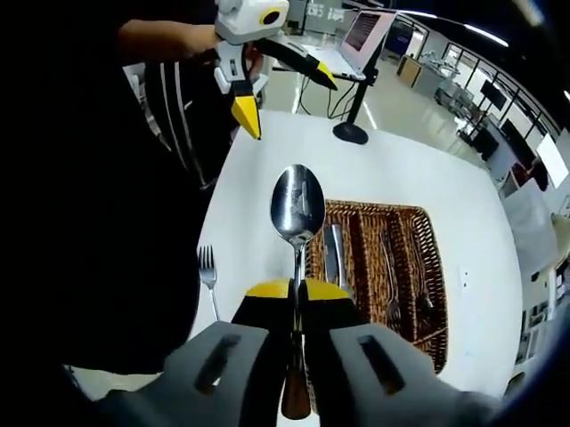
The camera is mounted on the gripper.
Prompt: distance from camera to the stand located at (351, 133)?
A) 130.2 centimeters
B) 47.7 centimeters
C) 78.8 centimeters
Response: B

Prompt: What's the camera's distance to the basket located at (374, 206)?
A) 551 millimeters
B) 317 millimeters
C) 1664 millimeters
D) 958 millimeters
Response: B

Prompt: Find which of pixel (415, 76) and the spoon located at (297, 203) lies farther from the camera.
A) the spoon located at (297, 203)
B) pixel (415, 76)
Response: B

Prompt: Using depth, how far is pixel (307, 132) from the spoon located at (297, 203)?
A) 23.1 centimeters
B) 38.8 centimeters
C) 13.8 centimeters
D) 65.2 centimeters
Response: B

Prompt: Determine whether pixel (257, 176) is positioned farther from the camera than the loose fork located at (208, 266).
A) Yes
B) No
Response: A

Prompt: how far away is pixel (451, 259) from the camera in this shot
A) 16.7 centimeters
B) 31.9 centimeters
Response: B

